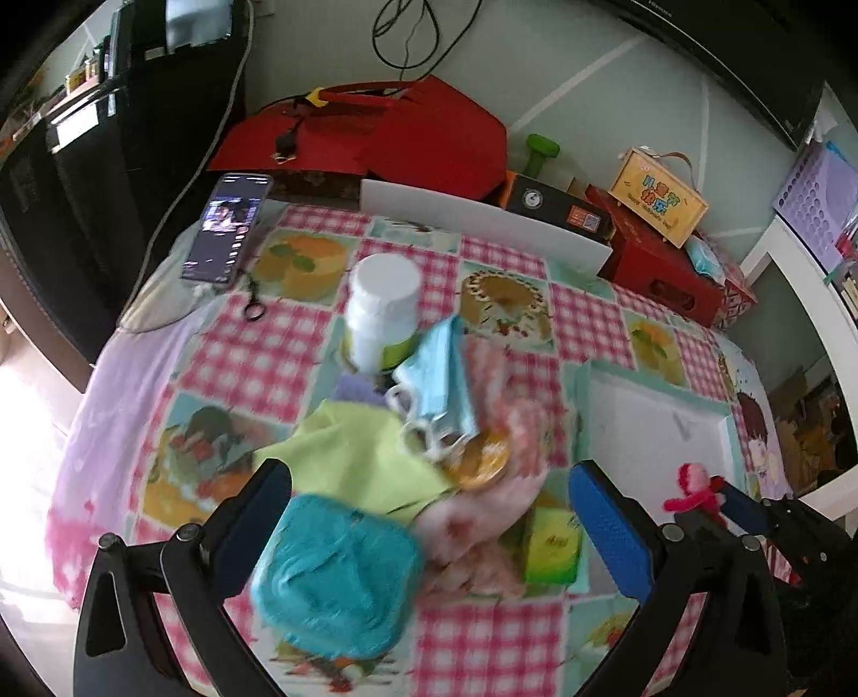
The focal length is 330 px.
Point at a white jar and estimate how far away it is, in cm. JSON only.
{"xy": [384, 311], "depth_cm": 22.0}
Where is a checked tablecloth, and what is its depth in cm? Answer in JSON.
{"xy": [236, 354], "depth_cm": 27.1}
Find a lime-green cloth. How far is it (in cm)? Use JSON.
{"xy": [349, 456], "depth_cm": 22.7}
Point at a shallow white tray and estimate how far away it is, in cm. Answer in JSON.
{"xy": [655, 424], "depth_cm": 31.7}
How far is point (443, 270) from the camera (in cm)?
37.6
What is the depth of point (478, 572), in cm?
18.7
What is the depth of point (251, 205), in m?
0.322
